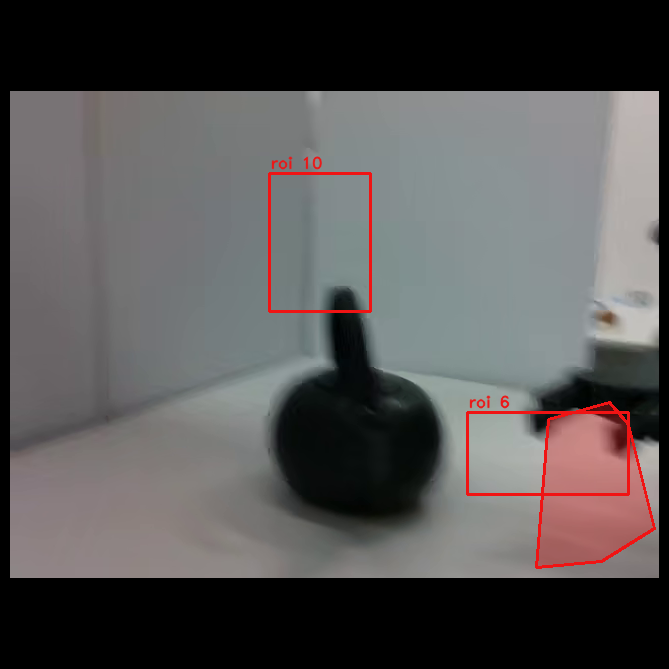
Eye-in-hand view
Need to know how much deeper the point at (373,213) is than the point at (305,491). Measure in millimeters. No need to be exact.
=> 441
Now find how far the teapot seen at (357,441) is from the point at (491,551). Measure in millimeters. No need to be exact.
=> 112
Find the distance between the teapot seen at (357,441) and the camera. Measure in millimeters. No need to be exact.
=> 407
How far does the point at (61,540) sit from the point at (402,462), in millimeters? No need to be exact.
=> 224
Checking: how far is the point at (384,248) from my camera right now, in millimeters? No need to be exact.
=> 886
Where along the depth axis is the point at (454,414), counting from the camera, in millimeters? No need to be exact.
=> 700
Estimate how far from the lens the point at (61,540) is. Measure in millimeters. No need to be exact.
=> 390
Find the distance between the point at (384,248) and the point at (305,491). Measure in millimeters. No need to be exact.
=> 512
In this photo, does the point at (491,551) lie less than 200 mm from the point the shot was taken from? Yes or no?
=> No.
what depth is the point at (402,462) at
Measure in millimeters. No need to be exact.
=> 420
